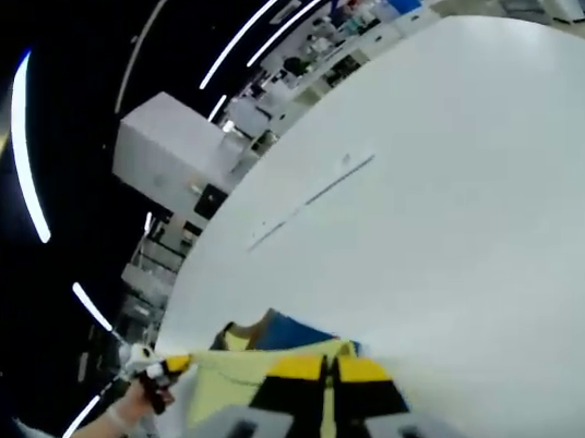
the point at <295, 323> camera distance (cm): 19
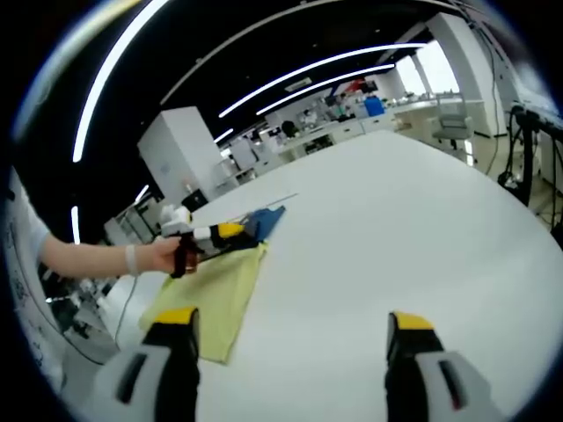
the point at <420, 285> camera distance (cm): 15
